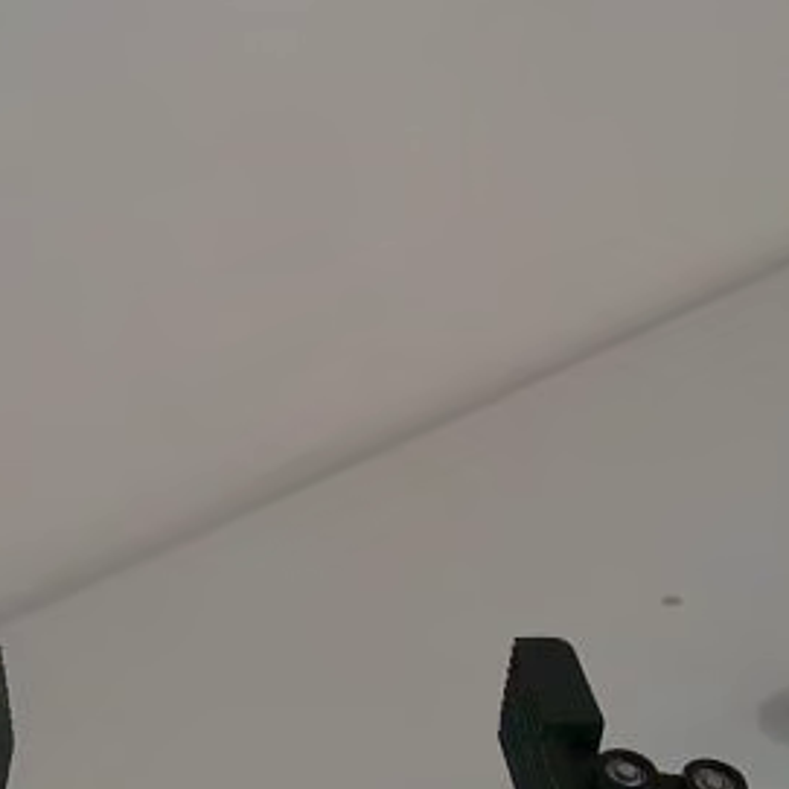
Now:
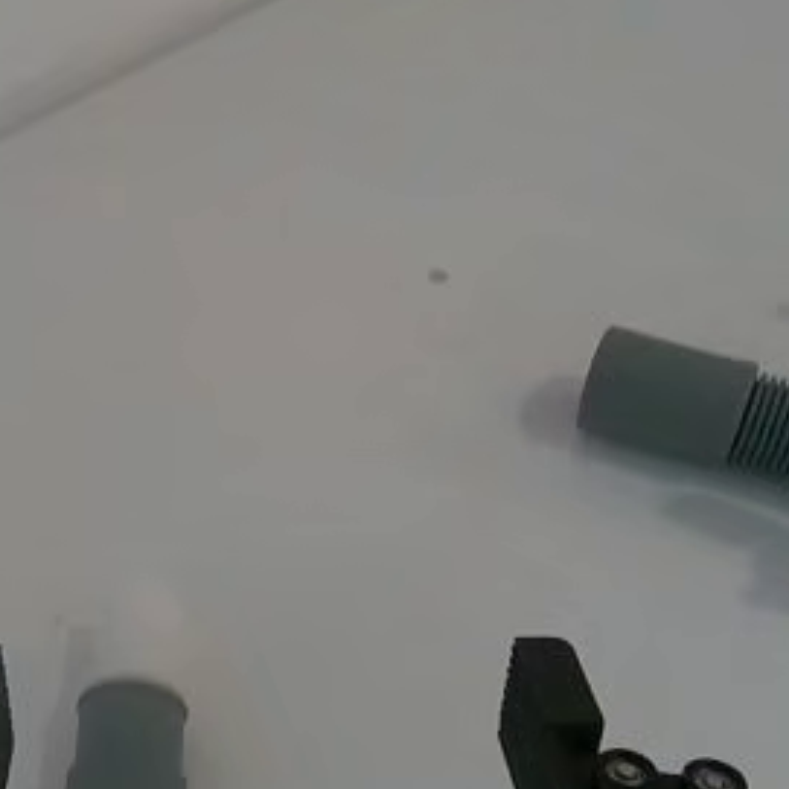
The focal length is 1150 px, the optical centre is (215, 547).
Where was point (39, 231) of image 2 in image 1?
[304, 564]
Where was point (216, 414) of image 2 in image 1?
[458, 708]
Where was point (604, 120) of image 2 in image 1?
out of view
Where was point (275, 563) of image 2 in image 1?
out of view
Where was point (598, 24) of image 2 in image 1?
out of view
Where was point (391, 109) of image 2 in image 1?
[622, 469]
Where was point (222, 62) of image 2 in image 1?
[468, 438]
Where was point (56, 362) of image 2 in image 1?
[314, 663]
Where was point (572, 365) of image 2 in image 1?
out of view
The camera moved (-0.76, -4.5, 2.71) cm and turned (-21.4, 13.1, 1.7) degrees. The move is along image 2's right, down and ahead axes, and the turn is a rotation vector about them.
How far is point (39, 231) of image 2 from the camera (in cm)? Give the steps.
Same point in image 1: (304, 564)
Lens distortion: small
Corrected for the turn = (304, 564) rotated by (21.4, -13.1, -1.7) degrees = (27, 113)
Parallax in y = 113 - 231 = -118 px
Pixels from centre = 113 - 547 = -434 px
Depth = (focal length * move down - pixels from centre * move ahead) / parallax = (1150 * (-4.5) - (-434) * 2.71) / (-118) = (-5175 - (-1176.14)) / (-118) = -3998.86 / (-118) = 33.9 cm
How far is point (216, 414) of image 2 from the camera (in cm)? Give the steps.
Same point in image 1: (458, 708)
Lens distortion: small
Corrected for the turn = (458, 708) rotated by (21.4, -13.1, -1.7) degrees = (189, 268)
Parallax in y = 268 - 414 = -146 px
Pixels from centre = 268 - 547 = -279 px
Depth = (focal length * move down - pixels from centre * move ahead) / parallax = (1150 * (-4.5) - (-279) * 2.71) / (-146) = (-5175 - (-756.09)) / (-146) = -4418.91 / (-146) = 30.3 cm
